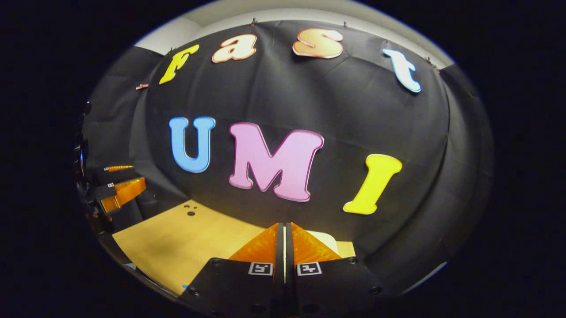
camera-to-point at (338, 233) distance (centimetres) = 58.4
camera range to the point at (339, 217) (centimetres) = 54.0
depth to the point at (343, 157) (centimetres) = 45.1
